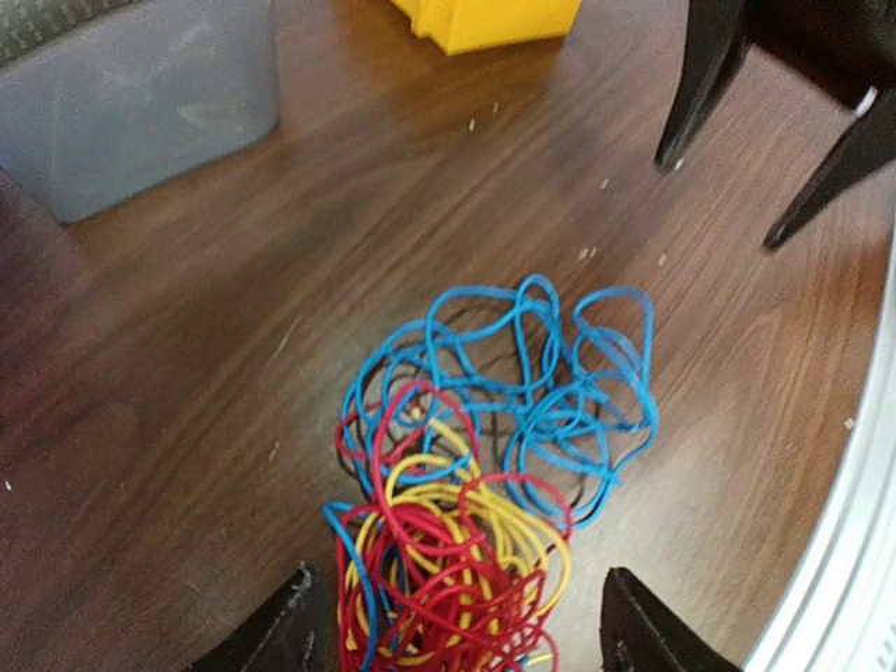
Of the right or left border of the picture, which does the grey bin at pixel 157,87 sit away from?
(A) right (B) left
(A)
If the photo were flipped vertically, which side would the grey bin at pixel 157,87 be on, right or left?
(A) right (B) left
(B)
